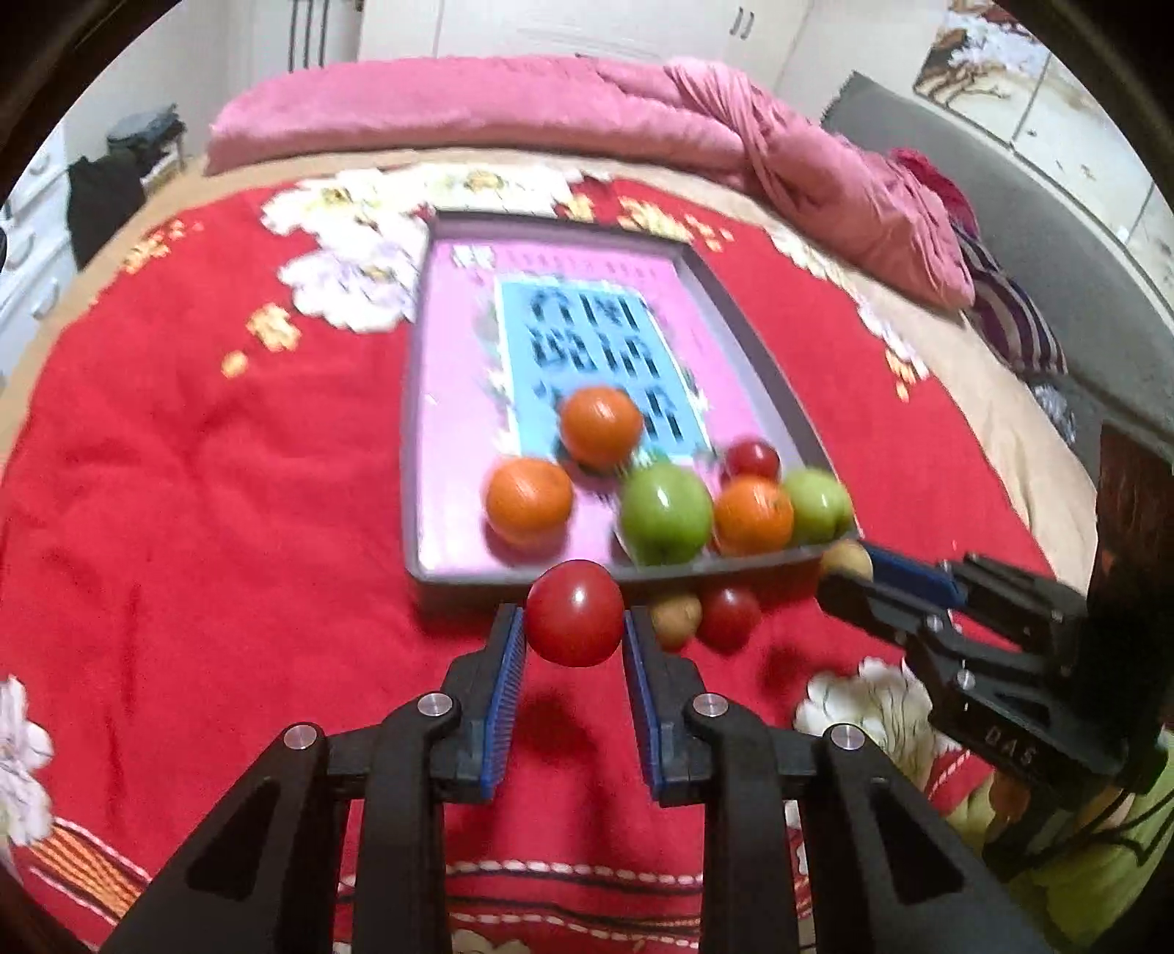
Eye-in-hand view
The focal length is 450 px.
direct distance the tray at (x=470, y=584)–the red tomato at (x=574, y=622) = 58 mm
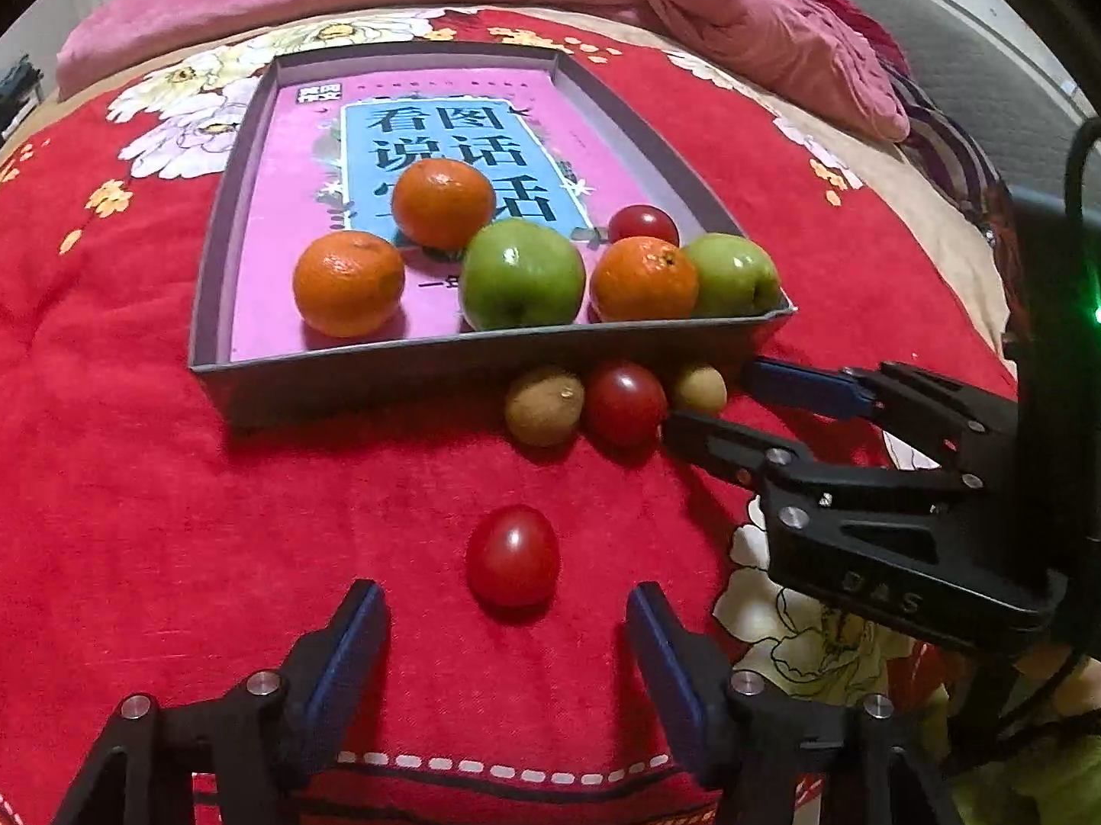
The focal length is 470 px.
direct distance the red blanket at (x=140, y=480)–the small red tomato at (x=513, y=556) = 129 mm
